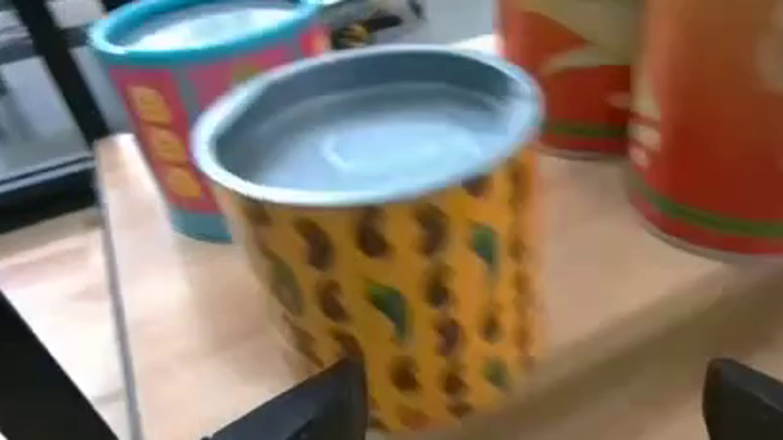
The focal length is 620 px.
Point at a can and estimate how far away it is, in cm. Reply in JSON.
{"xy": [376, 224], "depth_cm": 9.5}
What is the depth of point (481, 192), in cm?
9.9
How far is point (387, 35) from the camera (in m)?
2.944
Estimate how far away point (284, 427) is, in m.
0.076
